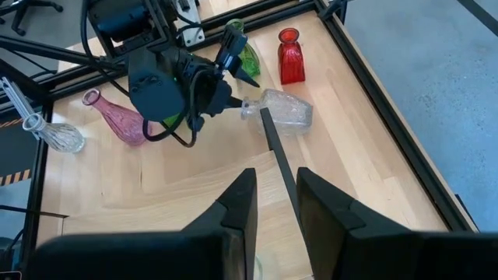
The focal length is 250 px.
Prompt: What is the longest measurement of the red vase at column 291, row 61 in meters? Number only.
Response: 0.112

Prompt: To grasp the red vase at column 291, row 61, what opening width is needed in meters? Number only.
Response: 0.045

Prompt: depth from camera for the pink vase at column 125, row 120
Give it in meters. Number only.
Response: 0.499

